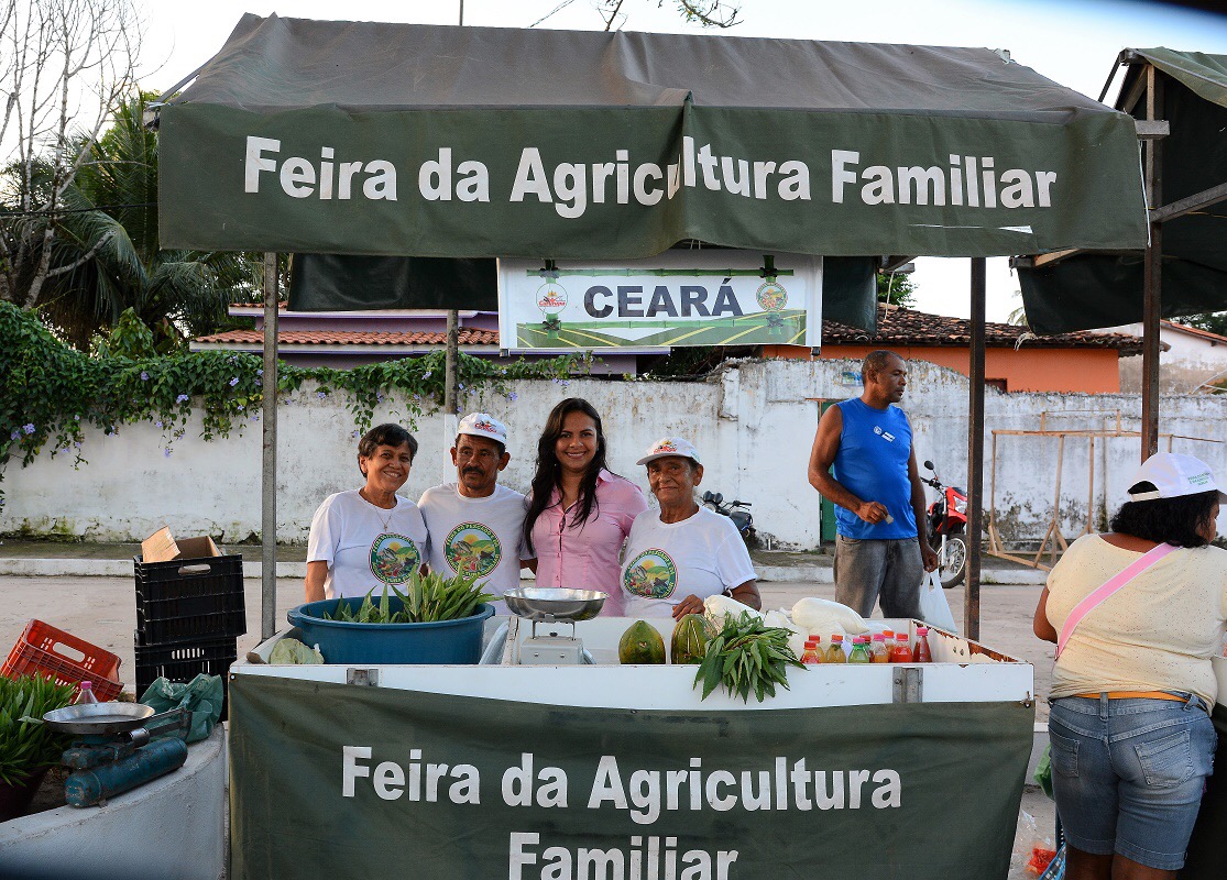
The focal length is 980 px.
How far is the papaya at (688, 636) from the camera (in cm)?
295.9
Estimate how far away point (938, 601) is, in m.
4.871
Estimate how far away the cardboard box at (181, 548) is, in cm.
408.2
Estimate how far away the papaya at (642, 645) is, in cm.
303.7
